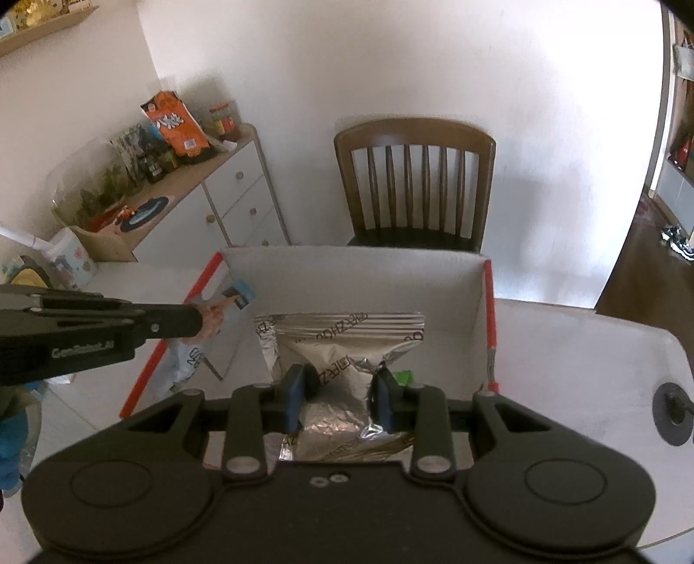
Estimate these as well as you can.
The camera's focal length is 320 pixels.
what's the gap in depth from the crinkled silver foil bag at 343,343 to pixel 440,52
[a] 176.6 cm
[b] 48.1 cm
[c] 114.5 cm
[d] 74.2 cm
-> [b] 48.1 cm
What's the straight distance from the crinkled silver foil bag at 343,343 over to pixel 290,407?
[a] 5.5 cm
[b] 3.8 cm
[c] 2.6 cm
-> [a] 5.5 cm
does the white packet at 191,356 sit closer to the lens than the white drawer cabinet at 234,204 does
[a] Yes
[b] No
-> [a] Yes
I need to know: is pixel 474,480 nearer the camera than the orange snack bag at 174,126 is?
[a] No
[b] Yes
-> [b] Yes
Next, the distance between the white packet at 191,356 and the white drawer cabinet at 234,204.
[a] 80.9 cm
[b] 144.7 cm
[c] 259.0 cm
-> [a] 80.9 cm
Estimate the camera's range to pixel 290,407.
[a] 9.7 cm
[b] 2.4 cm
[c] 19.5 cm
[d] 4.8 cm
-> [a] 9.7 cm
